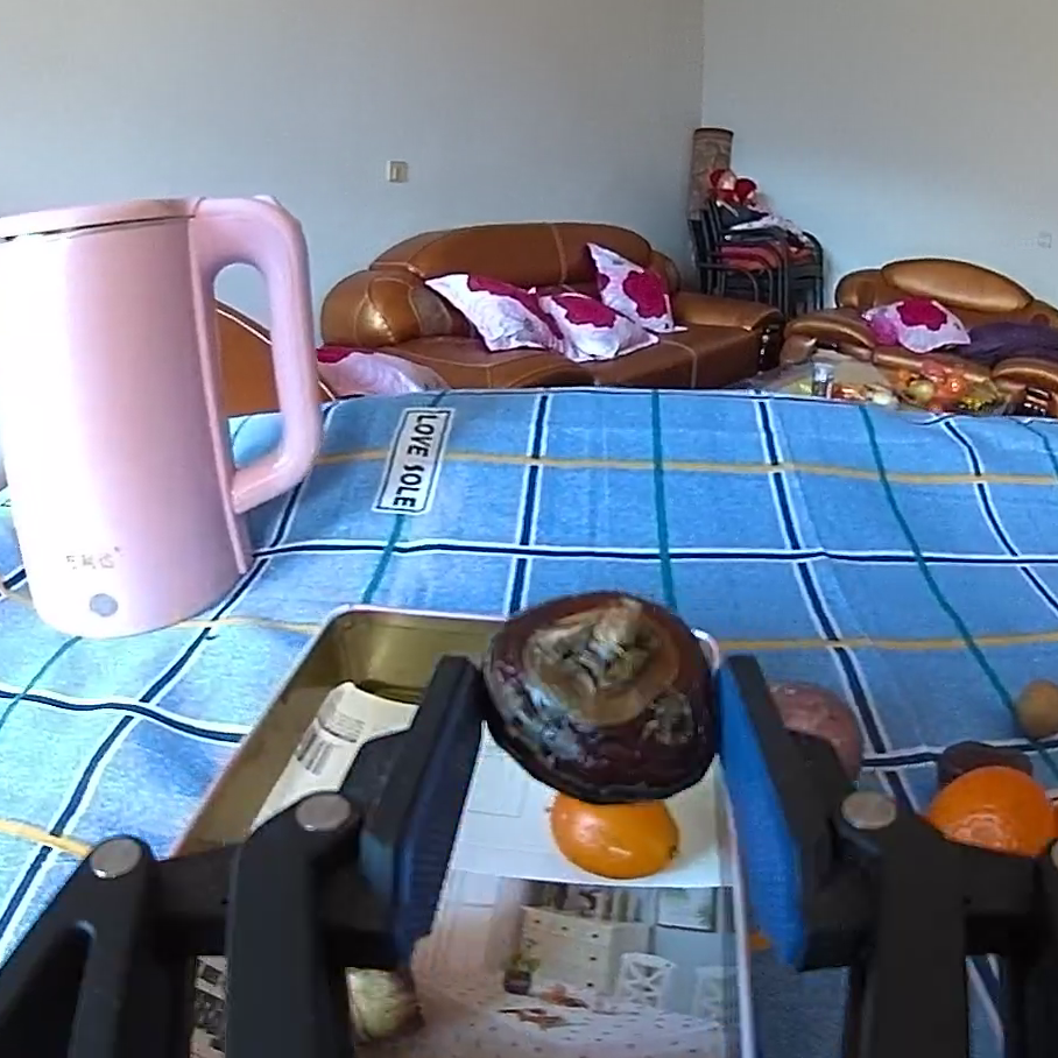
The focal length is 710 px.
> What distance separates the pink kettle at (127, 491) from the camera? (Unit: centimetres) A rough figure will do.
29 centimetres
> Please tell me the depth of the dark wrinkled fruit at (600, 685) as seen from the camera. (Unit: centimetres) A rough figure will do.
11 centimetres
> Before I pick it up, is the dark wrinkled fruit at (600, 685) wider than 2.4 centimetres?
Yes
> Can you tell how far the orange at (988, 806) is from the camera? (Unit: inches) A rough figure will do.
7 inches
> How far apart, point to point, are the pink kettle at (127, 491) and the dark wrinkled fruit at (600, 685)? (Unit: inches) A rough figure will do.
12 inches
